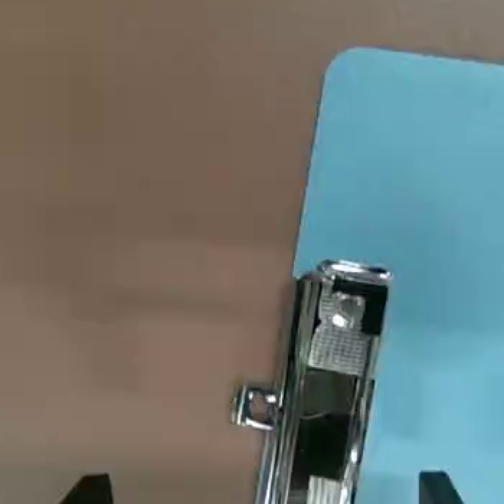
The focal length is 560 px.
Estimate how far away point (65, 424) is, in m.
0.177
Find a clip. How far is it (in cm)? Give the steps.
Position in the image: (324, 419)
Edge pixels: (233, 405), (366, 429)
Size in the image = √((366 − 233)² + (429 − 405)²) = 135 px
Physical size ≈ 4.1 cm
Depth = focal length × physical size ÷ size in the image = 560 × 4.1 ÷ 135 = 17.0 cm
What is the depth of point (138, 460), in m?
0.176
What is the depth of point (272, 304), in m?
0.167
